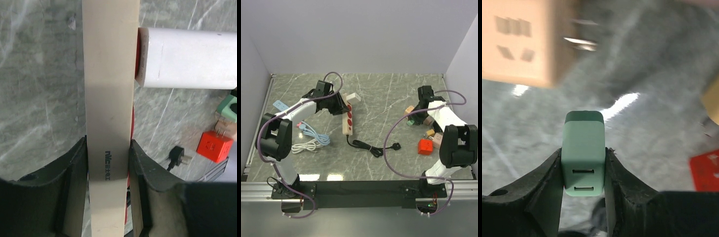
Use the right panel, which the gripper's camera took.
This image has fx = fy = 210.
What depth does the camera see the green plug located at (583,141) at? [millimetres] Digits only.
127
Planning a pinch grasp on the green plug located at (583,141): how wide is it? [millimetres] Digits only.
26
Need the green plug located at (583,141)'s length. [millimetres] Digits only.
55
